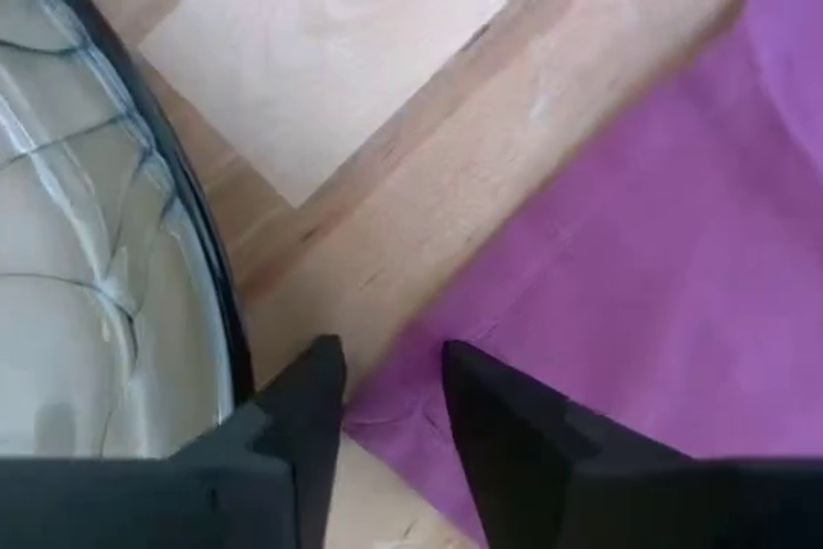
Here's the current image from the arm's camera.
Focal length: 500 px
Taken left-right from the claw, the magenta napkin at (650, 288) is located 5.2 centimeters to the right.
